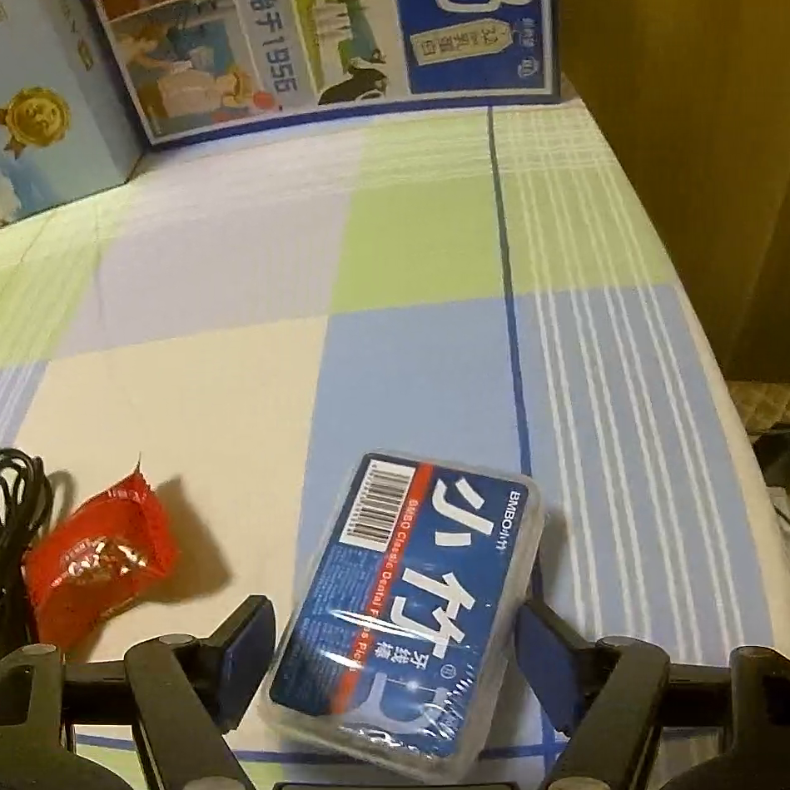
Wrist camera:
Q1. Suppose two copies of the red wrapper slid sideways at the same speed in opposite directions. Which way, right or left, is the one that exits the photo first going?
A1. left

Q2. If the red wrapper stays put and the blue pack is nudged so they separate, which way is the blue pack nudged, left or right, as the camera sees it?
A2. right

